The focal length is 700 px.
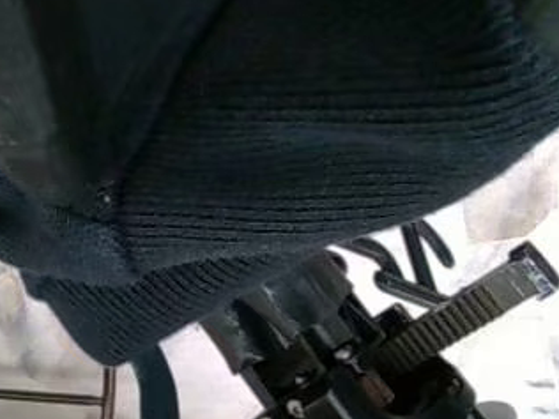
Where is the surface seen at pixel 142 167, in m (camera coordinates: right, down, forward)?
(-0.017, -0.005, 0.088)

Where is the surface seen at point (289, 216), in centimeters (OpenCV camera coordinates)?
(0.1, 0.1, 9.0)

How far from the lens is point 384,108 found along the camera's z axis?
0.274 feet

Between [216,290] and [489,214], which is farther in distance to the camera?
[489,214]

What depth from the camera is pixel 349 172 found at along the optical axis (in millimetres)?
88

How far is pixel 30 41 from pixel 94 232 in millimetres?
33

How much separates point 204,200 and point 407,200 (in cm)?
2.5

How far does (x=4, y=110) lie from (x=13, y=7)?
13 mm

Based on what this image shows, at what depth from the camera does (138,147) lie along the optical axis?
8.8cm

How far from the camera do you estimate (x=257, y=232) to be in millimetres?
91

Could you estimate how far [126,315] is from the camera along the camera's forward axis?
116 millimetres

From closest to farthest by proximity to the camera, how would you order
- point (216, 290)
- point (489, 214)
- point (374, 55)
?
point (374, 55), point (216, 290), point (489, 214)

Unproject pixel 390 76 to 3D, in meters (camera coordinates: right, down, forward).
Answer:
(0.012, -0.015, 0.083)

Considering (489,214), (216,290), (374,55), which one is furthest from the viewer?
(489,214)

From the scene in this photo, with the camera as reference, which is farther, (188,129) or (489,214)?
(489,214)

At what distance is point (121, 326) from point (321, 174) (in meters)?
0.049

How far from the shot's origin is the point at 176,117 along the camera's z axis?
8.8 centimetres

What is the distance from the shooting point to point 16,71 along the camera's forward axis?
6.7 cm

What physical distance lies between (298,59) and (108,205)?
0.030 metres

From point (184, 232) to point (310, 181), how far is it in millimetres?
17

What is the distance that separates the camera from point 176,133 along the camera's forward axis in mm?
88

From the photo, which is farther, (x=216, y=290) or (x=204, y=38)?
(x=216, y=290)

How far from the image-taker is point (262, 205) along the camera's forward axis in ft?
0.295
